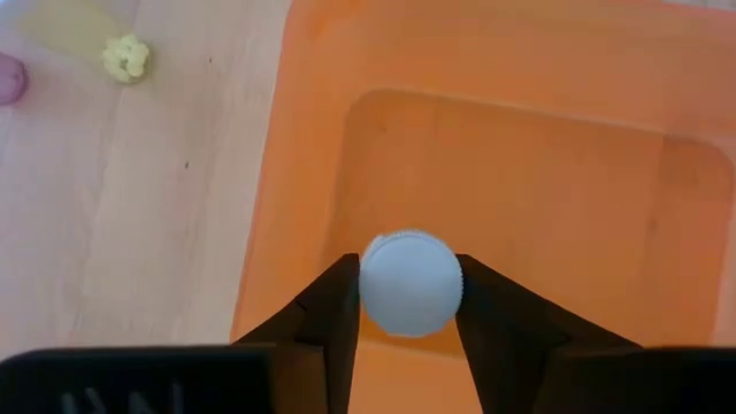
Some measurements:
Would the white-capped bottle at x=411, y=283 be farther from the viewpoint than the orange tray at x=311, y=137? nope
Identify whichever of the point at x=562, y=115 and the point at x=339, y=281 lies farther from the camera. the point at x=562, y=115
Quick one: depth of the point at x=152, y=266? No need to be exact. 6 inches
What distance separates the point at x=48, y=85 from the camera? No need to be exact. 7 inches
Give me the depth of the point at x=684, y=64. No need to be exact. 6 inches
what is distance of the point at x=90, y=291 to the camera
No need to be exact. 6 inches
